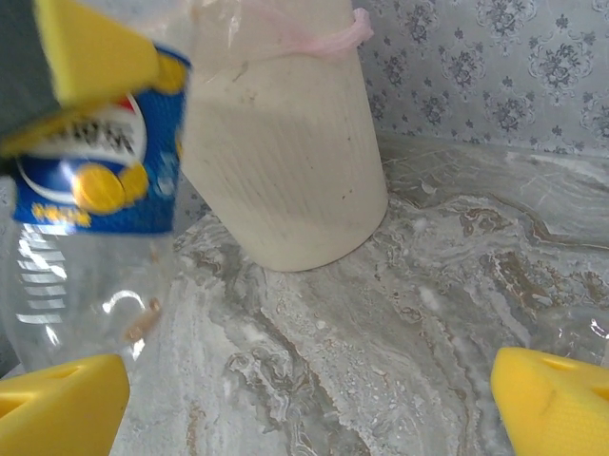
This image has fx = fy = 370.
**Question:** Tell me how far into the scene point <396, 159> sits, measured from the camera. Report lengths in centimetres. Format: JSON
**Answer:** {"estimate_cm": 57.6}

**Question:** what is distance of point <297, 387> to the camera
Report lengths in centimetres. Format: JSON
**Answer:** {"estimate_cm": 35.0}

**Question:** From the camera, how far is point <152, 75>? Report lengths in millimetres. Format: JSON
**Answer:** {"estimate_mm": 136}

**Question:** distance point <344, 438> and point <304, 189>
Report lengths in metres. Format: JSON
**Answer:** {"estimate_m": 0.228}

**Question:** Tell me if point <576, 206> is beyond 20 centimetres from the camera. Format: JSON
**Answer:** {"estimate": true}

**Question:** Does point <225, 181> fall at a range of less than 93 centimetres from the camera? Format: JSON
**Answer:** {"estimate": true}

